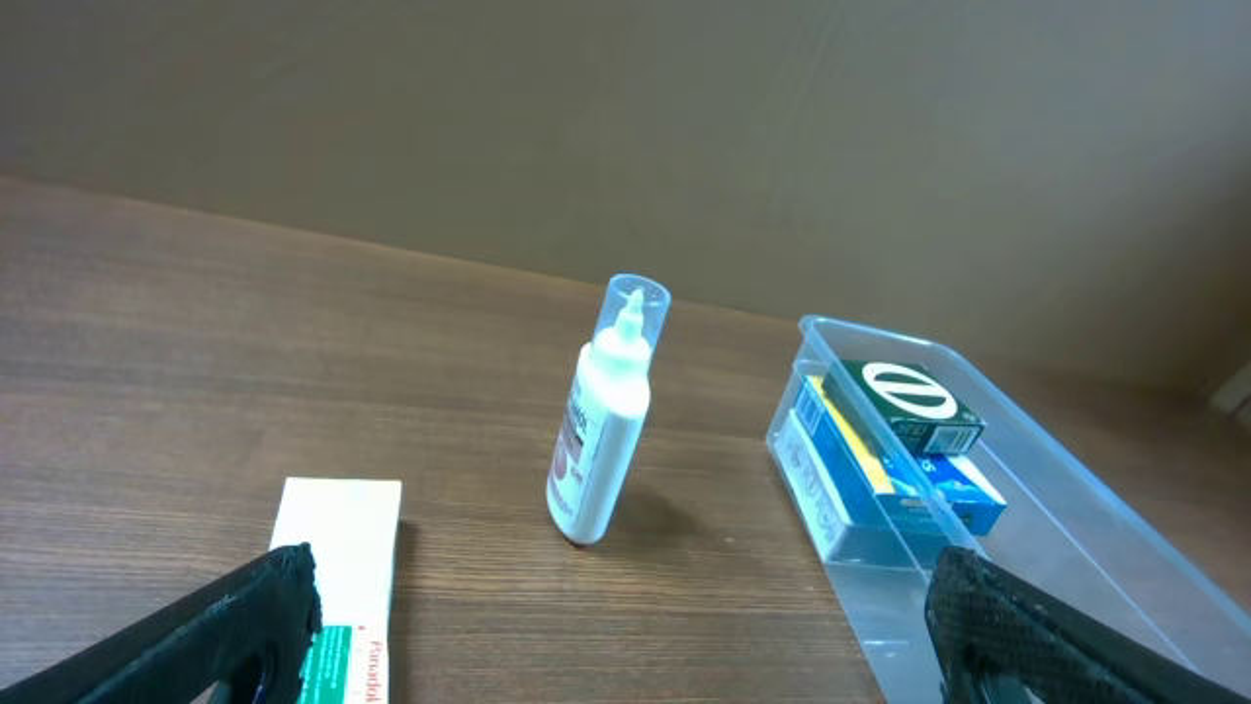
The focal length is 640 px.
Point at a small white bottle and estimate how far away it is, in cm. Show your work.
Position in the image: (610, 394)
Edges: (569, 400), (643, 420)
Size in the image = √((643 − 569)² + (420 − 400)²) = 77 px
Real size ≈ 3.7 cm
Distance from the camera = focal length × real size / size in the image = 640 × 3.7 / 77 = 30.8 cm
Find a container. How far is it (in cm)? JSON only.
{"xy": [1070, 538], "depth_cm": 34.8}
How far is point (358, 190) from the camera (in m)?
0.543
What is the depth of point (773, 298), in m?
0.663
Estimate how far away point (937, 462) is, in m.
0.359
